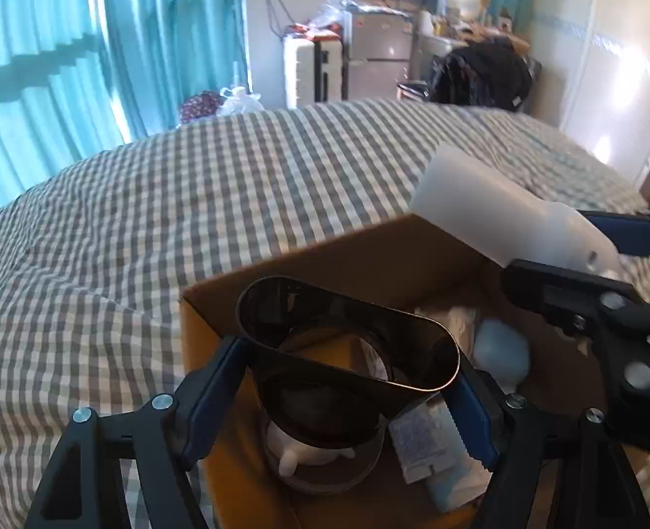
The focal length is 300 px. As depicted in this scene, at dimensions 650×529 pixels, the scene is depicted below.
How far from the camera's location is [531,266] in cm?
8.6

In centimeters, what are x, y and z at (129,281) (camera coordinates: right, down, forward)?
(-19.0, 1.7, 25.0)

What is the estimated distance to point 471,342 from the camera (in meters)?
0.184

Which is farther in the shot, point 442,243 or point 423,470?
point 442,243

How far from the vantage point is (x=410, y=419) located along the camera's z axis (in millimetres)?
161

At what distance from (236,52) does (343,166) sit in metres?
1.890

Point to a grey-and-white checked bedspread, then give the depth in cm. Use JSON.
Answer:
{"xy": [201, 199], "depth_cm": 31.0}

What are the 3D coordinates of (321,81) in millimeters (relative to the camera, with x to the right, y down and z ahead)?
(-30, -998, 1446)

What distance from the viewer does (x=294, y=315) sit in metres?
0.110

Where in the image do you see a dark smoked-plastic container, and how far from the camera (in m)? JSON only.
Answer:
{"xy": [349, 358], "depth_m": 0.214}

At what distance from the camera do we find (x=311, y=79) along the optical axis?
1.427 metres

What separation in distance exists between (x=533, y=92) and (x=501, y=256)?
2769mm

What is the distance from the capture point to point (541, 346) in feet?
0.588

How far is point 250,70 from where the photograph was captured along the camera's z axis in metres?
1.643

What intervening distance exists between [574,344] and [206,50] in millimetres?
2234

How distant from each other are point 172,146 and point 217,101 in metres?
1.563

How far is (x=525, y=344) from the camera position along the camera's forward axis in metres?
0.186

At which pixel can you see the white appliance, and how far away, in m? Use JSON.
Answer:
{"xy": [497, 215], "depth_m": 0.094}

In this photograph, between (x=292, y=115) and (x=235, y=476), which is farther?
(x=292, y=115)

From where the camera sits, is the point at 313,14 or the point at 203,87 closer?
the point at 313,14

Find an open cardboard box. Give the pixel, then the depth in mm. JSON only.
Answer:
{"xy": [329, 260], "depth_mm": 154}
